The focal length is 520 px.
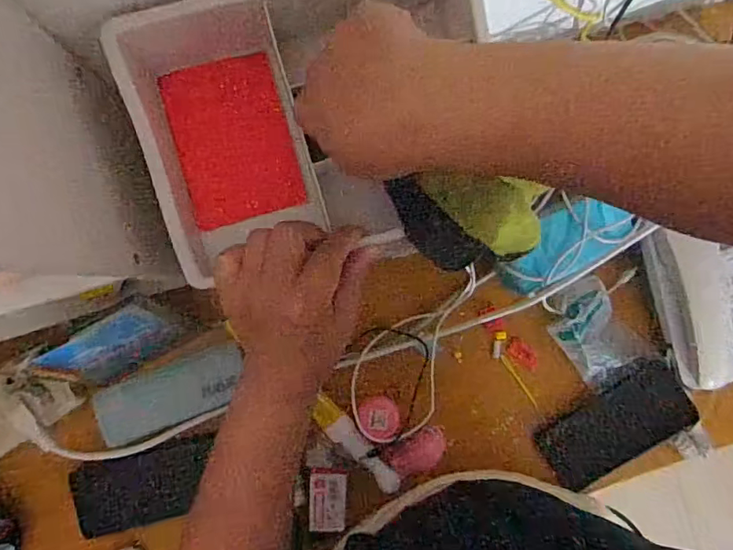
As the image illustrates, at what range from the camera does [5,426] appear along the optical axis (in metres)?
0.533

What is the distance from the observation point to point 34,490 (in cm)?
69.4

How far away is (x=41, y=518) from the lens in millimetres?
693

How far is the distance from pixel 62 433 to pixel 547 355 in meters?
0.525

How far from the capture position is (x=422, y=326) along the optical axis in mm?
576

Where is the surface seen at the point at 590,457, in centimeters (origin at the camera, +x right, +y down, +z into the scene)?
(25.3, 20.7, 59.2)

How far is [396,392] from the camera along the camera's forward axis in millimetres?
567

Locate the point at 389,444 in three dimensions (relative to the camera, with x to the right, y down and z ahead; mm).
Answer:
(25, 181, 559)

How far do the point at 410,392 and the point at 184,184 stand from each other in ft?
1.082

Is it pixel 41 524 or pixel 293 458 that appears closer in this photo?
pixel 293 458

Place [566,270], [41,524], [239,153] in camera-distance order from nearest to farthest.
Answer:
[239,153]
[566,270]
[41,524]

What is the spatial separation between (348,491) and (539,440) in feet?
0.740

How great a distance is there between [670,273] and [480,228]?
10.59 inches

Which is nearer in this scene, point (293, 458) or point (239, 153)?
point (239, 153)

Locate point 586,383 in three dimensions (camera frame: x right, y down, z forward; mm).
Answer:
(246, 122, 585)

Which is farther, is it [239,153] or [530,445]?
[530,445]

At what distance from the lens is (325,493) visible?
0.551 m

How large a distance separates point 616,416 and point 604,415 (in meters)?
0.013

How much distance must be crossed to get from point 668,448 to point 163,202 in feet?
1.939

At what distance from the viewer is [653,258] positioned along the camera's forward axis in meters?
0.568

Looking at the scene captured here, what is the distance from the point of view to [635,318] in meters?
0.606

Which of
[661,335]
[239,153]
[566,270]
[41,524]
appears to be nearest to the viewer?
[239,153]

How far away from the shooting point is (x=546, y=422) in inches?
23.47
